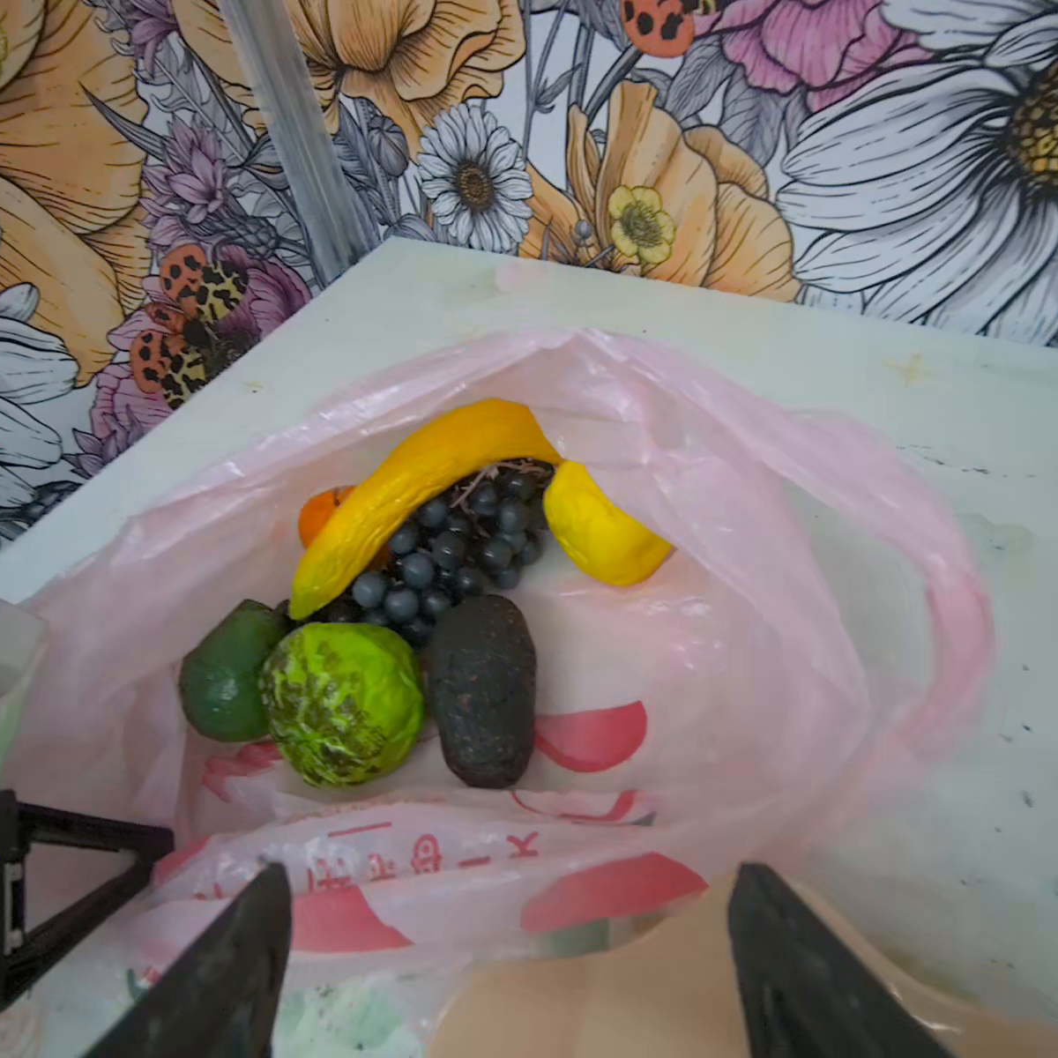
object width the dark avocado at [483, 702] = 5.0 centimeters
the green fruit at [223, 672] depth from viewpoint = 28.6 centimeters
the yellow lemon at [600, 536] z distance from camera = 30.4 centimeters
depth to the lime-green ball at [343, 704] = 25.4 centimeters
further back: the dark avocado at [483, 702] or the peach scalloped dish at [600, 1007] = The dark avocado
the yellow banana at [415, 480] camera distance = 30.4 centimeters
